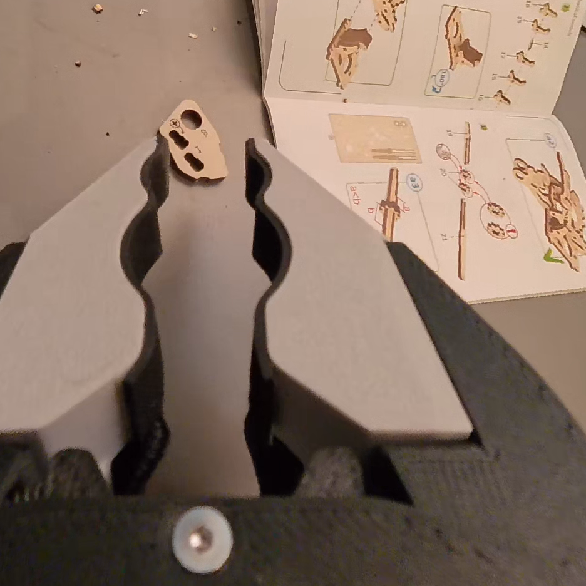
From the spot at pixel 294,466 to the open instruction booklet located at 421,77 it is 7 inches.
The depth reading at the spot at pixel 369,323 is 3 inches.
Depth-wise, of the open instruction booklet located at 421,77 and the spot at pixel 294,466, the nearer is the spot at pixel 294,466.
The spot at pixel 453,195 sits 9 inches from the camera.
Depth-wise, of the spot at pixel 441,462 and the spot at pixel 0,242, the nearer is the spot at pixel 441,462.
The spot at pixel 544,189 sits 10 inches from the camera.
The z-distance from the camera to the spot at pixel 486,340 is 3 inches.
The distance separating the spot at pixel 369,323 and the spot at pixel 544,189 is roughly 8 inches.
